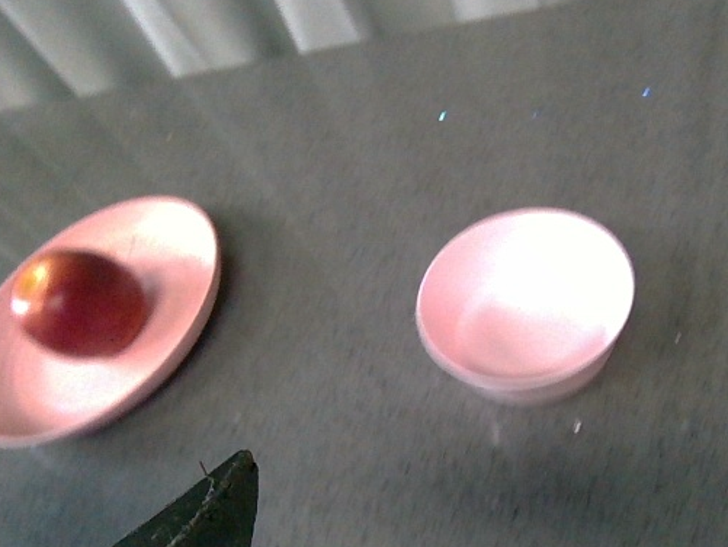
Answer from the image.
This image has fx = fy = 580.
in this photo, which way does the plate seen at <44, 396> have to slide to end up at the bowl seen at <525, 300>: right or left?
Right
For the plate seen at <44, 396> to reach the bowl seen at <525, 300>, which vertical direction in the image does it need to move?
Up
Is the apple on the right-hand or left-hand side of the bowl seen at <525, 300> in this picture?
Left
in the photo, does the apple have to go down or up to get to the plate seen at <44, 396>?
Down
